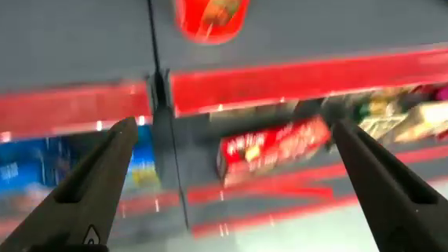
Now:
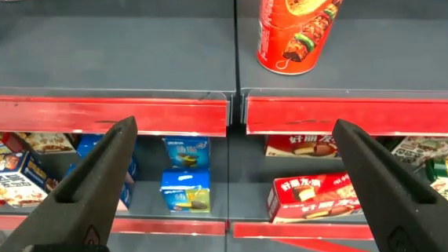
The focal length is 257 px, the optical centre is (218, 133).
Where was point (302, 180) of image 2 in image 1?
[246, 139]
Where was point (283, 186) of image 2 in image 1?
[229, 149]
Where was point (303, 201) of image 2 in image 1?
[249, 161]
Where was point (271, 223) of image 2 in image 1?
[222, 185]
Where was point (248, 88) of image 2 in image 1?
[166, 67]
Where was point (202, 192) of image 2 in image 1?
[147, 169]
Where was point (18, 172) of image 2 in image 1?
out of view
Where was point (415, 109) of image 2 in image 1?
[341, 69]
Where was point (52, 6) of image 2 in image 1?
out of view
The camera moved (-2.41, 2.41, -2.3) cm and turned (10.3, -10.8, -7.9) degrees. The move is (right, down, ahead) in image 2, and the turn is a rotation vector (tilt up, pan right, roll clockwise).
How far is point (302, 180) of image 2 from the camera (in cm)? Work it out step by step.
Match in image 1: (246, 139)
Lens distortion: small
With the camera's turn undone = (246, 139) rotated by (-10.3, 10.8, 7.9) degrees = (293, 195)
Shift in y = 195 − 180 = 15 px
Pixels from centre = 195 − 133 = 62 px
Depth = (focal length × move down − pixels from centre × move ahead) ÷ shift = (257 × 2.41 − 62 × (-2.3)) ÷ 15 = (619.37 − (-142.6)) ÷ 15 = 761.97 ÷ 15 = 50.8 cm
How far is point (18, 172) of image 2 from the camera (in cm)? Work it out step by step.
Match in image 1: out of view, so can't triangulate
Estimated depth ≈ 48.0 cm
